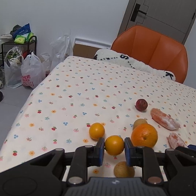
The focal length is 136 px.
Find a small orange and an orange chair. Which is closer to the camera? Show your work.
Small orange: at (114, 143), depth ~ 13.8 cm
Orange chair: at (153, 47), depth ~ 76.7 cm
Compare the depths: 13.8 < 76.7
Closer to the camera: small orange
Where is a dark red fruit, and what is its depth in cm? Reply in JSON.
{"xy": [142, 105], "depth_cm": 28.2}
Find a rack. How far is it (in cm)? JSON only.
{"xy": [12, 42], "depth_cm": 113.3}
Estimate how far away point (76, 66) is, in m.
0.37
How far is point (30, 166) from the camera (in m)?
0.06
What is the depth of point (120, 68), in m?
0.45
